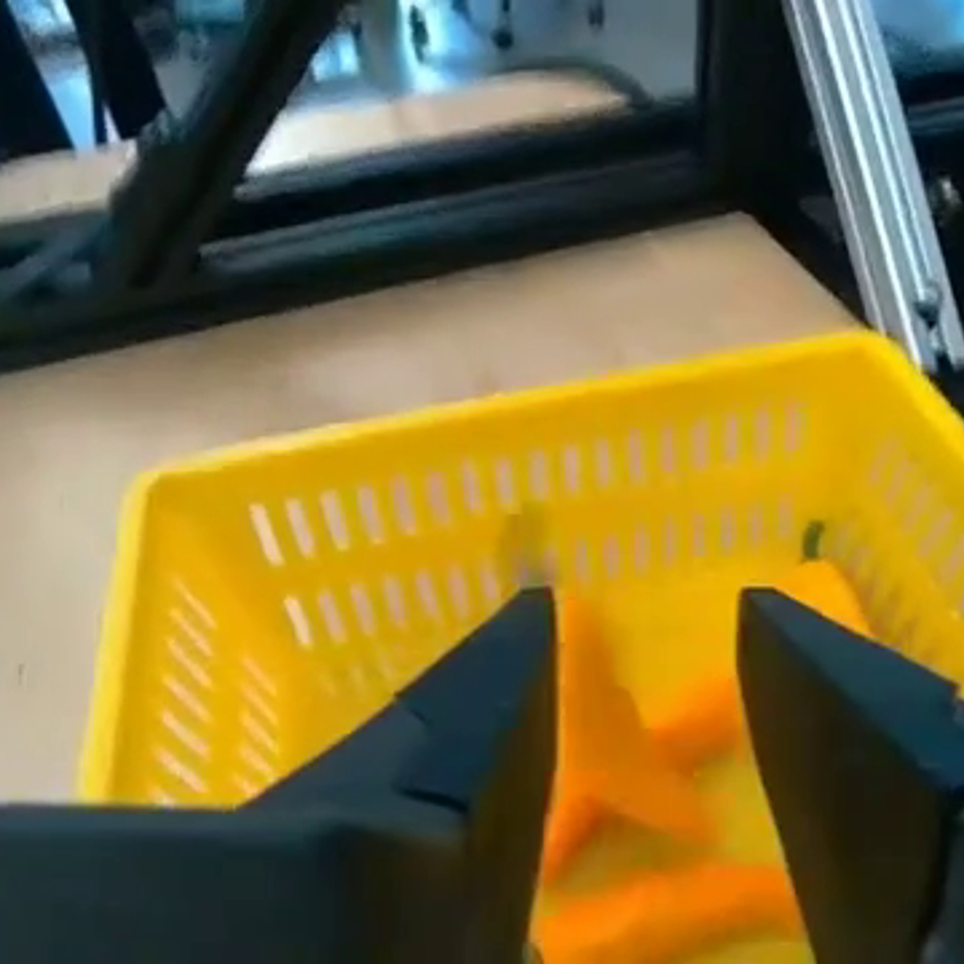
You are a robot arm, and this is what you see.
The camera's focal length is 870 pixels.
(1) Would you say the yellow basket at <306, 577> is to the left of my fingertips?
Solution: yep
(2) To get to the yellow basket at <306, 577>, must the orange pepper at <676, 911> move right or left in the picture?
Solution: left
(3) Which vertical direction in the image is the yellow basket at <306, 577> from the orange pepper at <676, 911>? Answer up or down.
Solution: up
